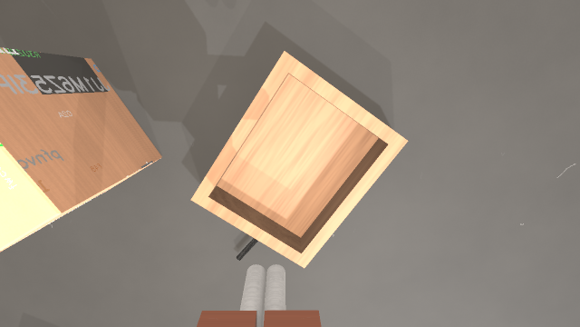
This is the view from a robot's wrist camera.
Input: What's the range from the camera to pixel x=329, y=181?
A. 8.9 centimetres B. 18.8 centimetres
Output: B. 18.8 centimetres
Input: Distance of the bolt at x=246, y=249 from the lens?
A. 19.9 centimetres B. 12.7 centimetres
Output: A. 19.9 centimetres
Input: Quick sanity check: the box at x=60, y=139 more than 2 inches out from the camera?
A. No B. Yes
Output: B. Yes
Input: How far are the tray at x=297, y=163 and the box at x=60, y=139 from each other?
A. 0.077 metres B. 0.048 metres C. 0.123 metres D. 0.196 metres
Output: C. 0.123 metres
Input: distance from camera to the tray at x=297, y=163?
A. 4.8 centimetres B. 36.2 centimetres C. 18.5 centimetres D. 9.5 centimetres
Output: C. 18.5 centimetres
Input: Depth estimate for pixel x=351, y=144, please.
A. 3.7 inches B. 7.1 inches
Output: B. 7.1 inches
